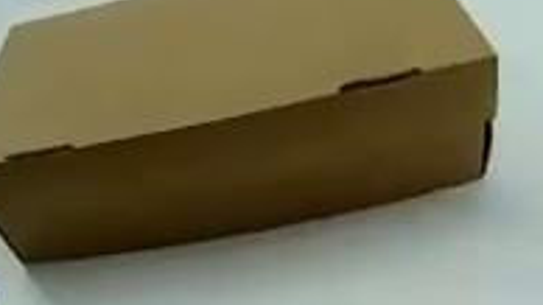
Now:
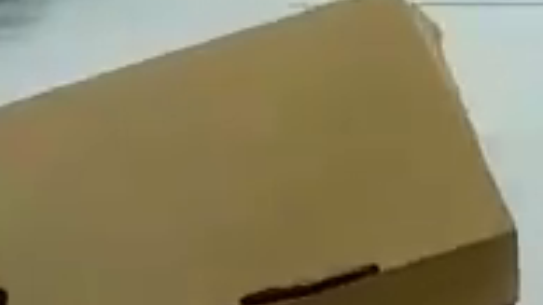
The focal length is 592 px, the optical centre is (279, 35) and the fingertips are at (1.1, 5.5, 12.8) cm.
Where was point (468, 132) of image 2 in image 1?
[466, 15]
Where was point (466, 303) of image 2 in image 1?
[458, 117]
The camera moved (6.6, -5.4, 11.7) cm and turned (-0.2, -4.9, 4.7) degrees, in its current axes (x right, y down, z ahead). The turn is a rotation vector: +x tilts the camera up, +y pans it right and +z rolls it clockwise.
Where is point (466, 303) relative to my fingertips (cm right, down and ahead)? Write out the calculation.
Match in image 1: (458, 117)
Lens distortion: too large to triangulate
Depth by eye ~ 16.8 cm
Right of the camera ~ 5.9 cm
Down from the camera ~ 8.6 cm
From the fingertips = (right, down, depth) - fingertips = (5.9, 8.6, 16.8) - (1.1, 5.5, 12.8) = (4.8, 3.1, 4.0) cm
Between the fingers? no
